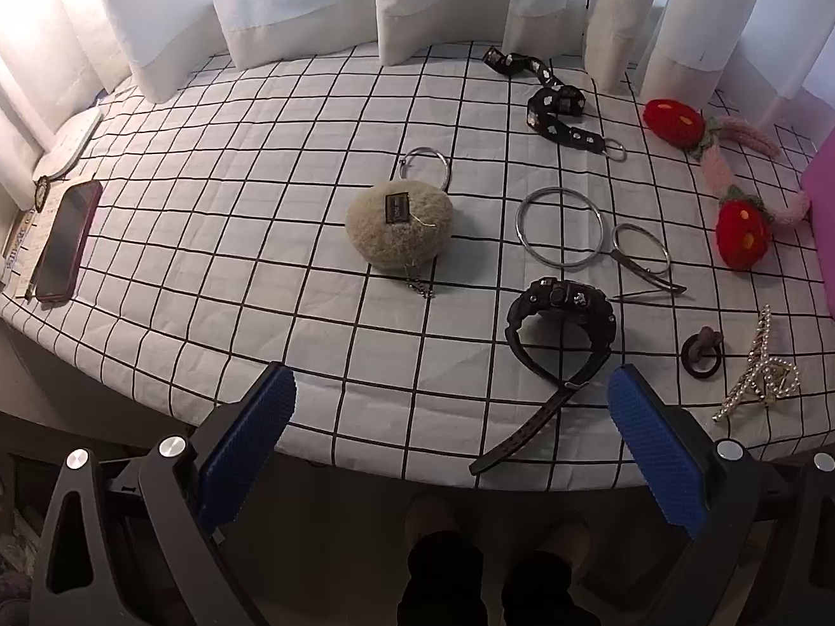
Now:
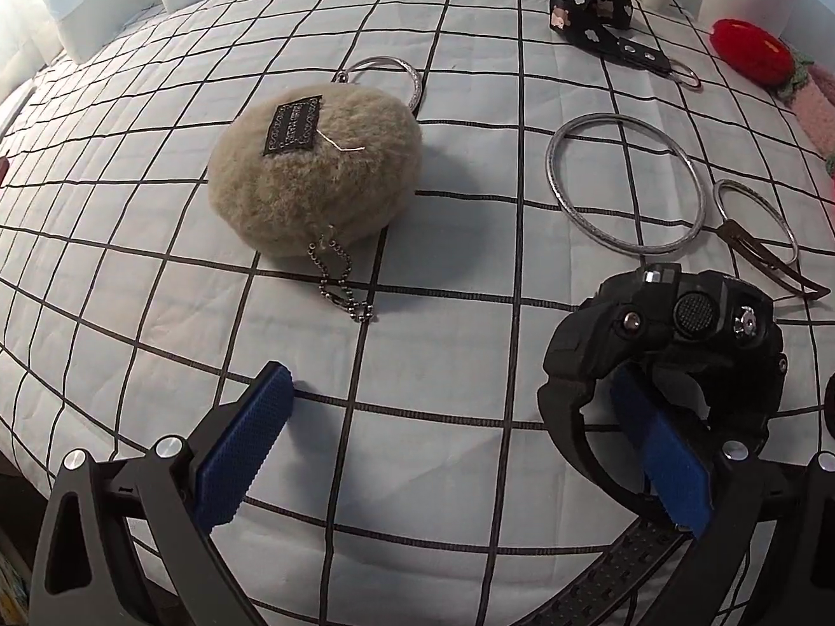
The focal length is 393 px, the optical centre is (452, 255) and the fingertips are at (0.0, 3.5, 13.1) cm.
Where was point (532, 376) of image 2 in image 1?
[503, 322]
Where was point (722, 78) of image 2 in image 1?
[645, 146]
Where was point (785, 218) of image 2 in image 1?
[666, 244]
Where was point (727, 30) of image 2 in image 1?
[654, 109]
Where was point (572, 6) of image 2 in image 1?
[541, 109]
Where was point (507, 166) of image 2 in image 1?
[495, 221]
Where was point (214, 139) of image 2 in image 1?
[327, 198]
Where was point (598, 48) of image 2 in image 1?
[556, 137]
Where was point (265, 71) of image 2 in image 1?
[348, 148]
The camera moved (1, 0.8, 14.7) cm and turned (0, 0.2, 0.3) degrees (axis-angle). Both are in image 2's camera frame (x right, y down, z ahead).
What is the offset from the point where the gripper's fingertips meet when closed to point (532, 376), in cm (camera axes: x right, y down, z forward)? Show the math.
In image 1: (503, 322)
Lens distortion: too large to triangulate
Estimated depth ≈ 11.1 cm
Right of the camera ≈ 2.4 cm
Down from the camera ≈ 3.6 cm
Offset = (right, down, depth) - fingertips = (2.4, 3.6, 11.1) - (0.0, 3.5, 13.1) = (2.4, 0.1, -2.0) cm
Is that point where the fingertips would close? maybe
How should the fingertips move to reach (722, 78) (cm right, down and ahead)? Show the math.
In image 1: (645, 146)
Lens distortion: too large to triangulate
Estimated depth ≈ 19.0 cm
Right of the camera ≈ 17.6 cm
Down from the camera ≈ -11.5 cm
Offset = (right, down, depth) - fingertips = (17.6, -11.5, 19.0) - (0.0, 3.5, 13.1) = (17.6, -15.0, 5.9) cm
Is that point where the fingertips would close? no
